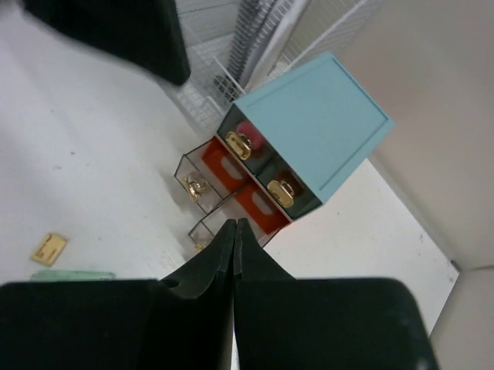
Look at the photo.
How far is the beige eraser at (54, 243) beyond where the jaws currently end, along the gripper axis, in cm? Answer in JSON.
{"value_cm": 9.2}
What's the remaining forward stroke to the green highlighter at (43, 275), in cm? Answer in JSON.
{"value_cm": 6.0}
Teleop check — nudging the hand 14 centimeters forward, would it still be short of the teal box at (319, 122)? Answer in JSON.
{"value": true}
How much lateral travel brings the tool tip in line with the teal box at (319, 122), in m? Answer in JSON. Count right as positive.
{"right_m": 0.103}
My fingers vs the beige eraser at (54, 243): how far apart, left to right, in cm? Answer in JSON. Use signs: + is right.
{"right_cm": -21.6}
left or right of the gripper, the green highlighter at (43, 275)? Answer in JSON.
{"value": "left"}
